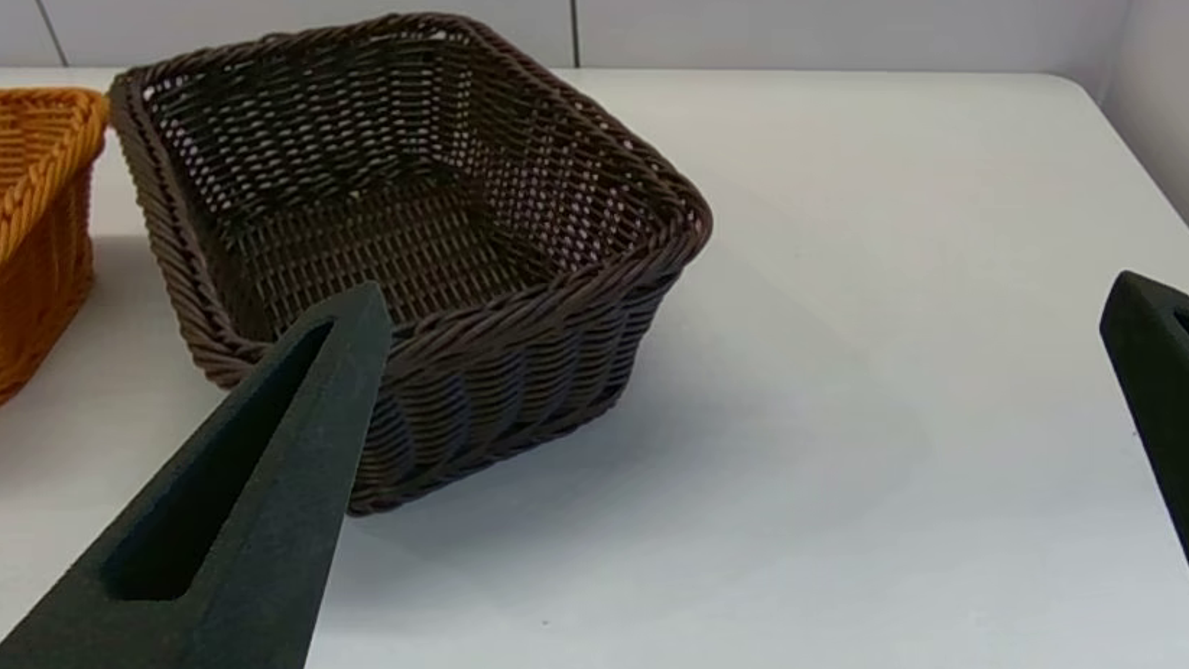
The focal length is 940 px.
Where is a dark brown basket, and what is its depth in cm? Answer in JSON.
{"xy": [370, 150], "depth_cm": 53.5}
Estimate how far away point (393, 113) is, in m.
0.531
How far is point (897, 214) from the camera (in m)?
0.557
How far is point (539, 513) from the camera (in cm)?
38.3
